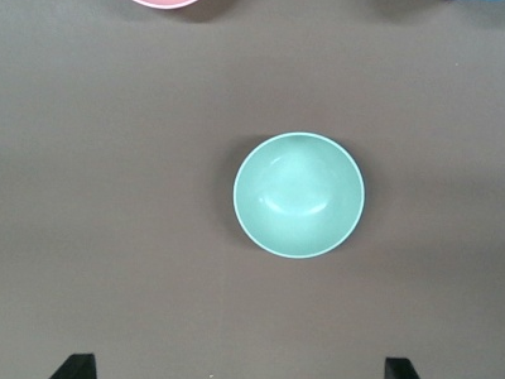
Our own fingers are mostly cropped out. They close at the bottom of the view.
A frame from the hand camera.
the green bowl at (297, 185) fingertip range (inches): 15.5
